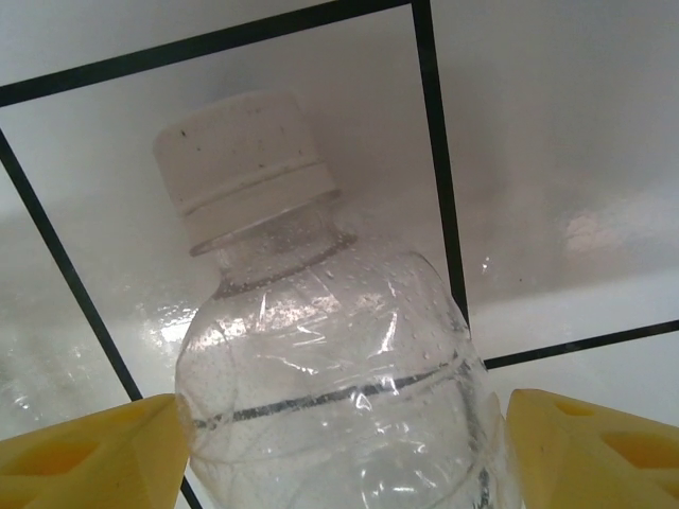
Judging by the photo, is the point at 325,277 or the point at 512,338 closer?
the point at 325,277

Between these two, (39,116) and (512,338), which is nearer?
(39,116)

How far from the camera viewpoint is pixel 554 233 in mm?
111

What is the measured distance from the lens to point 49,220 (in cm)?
10.4

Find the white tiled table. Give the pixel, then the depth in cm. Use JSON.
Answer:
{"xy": [551, 127], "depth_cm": 10.0}

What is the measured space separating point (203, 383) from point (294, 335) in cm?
2.3

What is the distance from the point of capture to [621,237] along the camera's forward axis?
0.366ft

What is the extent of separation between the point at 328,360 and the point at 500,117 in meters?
0.07

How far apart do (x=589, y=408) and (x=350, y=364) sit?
48 mm

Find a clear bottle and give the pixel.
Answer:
(329, 349)

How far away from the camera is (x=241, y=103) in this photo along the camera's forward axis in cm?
9.5

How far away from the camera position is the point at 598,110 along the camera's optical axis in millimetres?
98

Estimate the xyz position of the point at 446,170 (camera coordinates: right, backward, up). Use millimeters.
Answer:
(26, -103, 22)

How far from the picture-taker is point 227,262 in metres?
0.10

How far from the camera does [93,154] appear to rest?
9.8 centimetres

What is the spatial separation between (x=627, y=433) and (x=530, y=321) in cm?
5.4

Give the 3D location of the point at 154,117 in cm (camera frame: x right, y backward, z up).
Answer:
(-4.2, -9.6, 3.3)

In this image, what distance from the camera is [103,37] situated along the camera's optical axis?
0.09 metres
